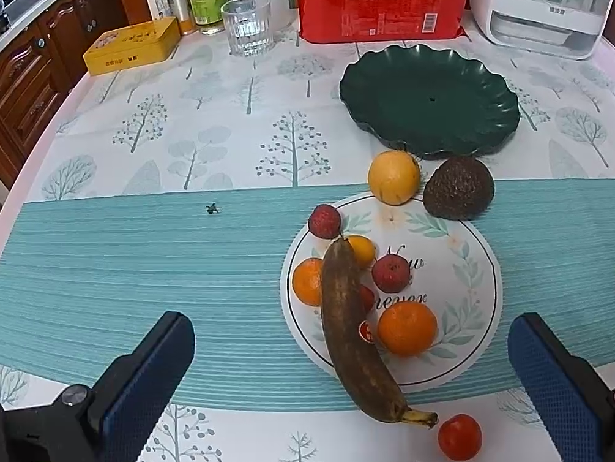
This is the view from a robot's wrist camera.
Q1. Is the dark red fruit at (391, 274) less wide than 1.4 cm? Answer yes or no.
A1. No

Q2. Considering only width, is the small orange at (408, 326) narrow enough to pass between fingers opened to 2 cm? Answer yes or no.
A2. No

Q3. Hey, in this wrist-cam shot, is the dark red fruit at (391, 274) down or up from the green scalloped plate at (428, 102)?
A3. Down

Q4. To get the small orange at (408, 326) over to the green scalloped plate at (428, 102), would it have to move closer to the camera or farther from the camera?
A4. Farther

